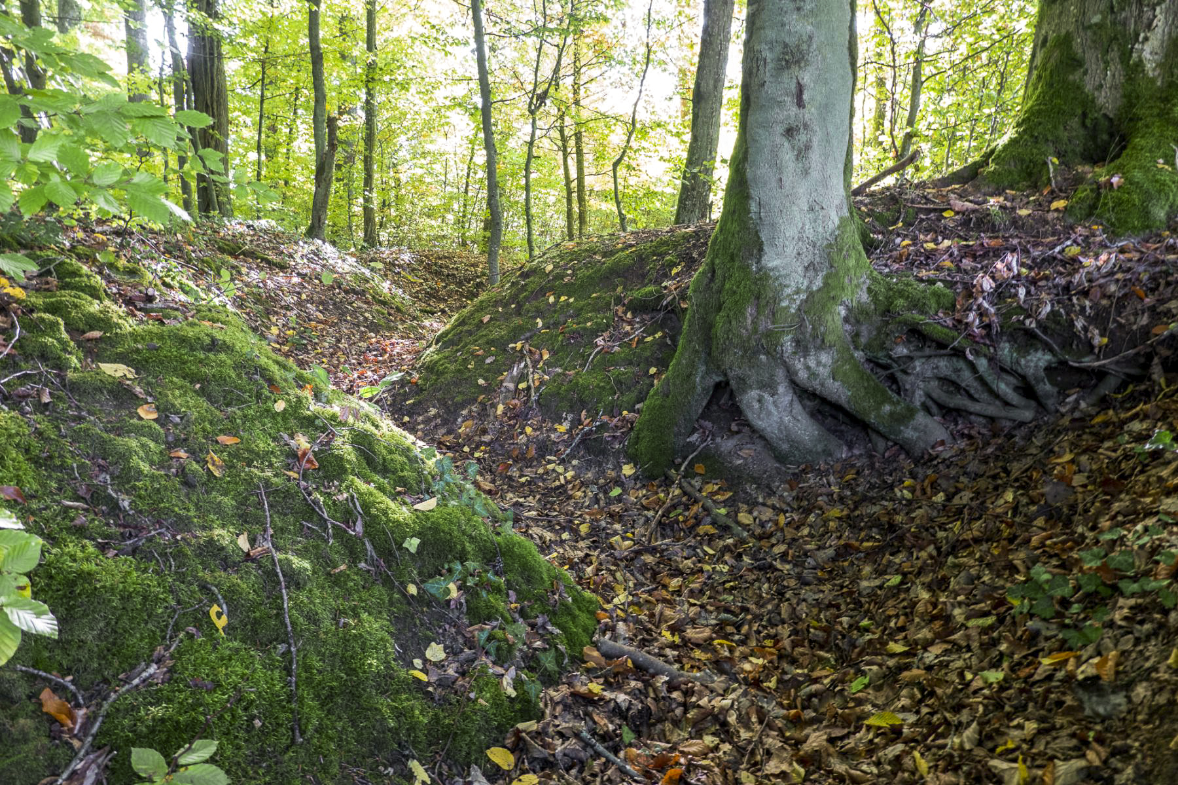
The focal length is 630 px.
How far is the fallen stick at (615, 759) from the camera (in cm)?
279.1
